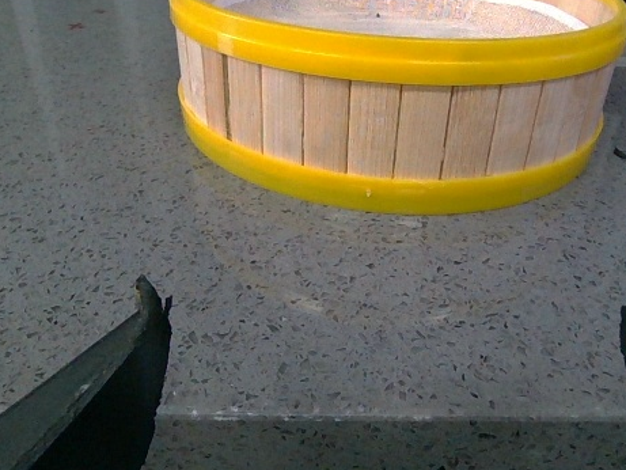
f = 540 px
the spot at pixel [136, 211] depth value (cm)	21.2
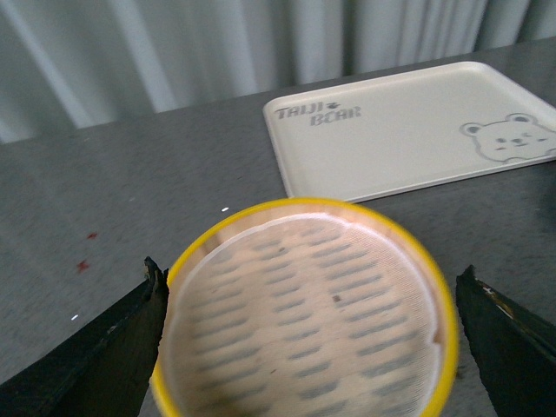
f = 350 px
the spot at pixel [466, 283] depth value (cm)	9.6
